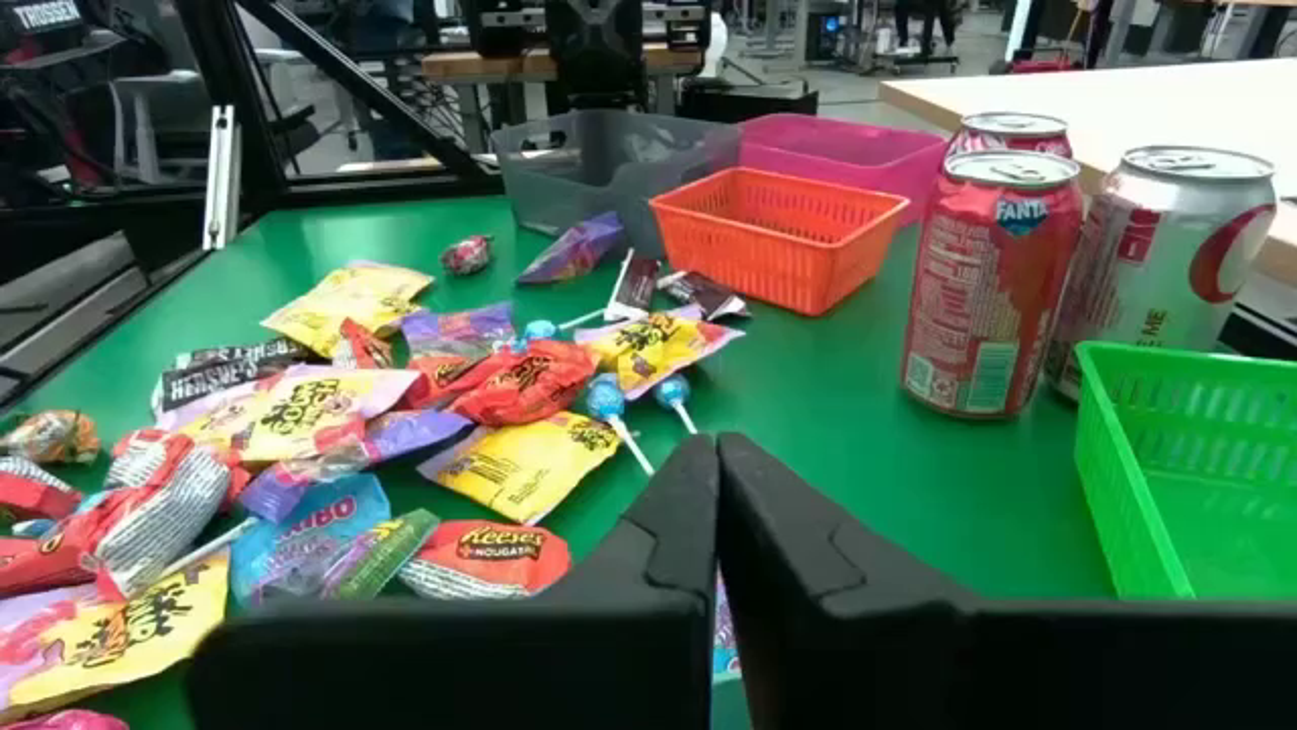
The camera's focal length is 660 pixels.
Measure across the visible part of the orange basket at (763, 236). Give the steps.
Physical span ≈ 15.4 cm
Edge pixels: (658, 220), (879, 260)
Span in the image = √((879 - 658)² + (260 - 220)²) = 225 px
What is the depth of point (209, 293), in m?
0.519
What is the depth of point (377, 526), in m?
0.251
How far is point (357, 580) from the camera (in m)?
0.233
